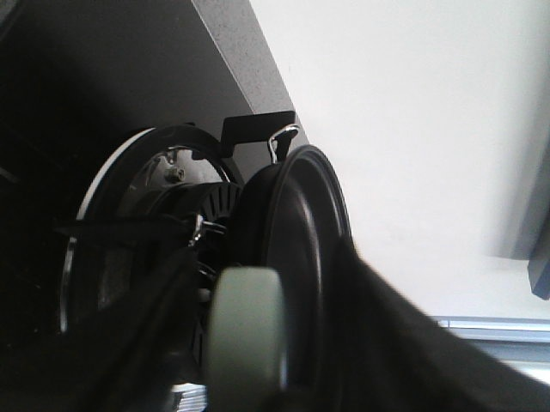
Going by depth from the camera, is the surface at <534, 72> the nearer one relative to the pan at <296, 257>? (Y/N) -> N.
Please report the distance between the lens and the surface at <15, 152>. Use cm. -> 16 cm.
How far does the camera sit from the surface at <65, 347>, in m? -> 0.07 m.
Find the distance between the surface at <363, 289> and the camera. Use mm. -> 95 mm.
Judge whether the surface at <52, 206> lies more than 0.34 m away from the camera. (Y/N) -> N.
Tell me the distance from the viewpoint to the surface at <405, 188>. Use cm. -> 64 cm.
